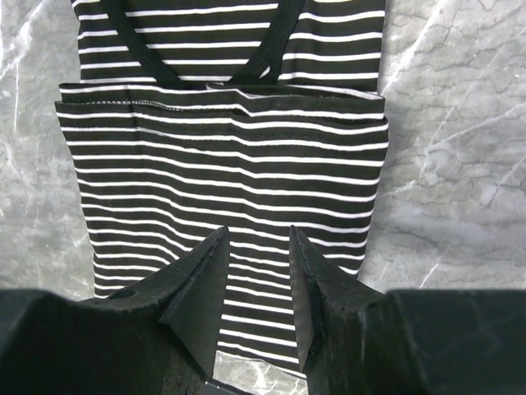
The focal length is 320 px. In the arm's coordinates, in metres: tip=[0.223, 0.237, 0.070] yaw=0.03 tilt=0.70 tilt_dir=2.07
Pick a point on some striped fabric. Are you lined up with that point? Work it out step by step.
Striped fabric: pixel (176, 164)
Spot straight below the gripper: (289, 208)
Offset right in the image ≈ -0.080 m
Offset up in the image ≈ 0.020 m
Image right, in the arm's axes = (cos(yaw), sin(yaw)) = (cos(0.03), sin(0.03)) = (1.000, 0.030)
Image up, in the arm's axes = (-sin(yaw), cos(yaw)) = (-0.030, 1.000)
Move = offset right · image right + offset up · image up = -0.080 · (1.000, 0.030) + 0.020 · (-0.030, 1.000) = (-0.081, 0.018) m
Goal = tip + move = (0.223, 0.237) + (-0.081, 0.018) = (0.142, 0.255) m
Distance to move = √((-0.081)² + 0.018²) = 0.083 m
Lined up (within 0.02 m)? 0.083 ≥ 0.02, so no
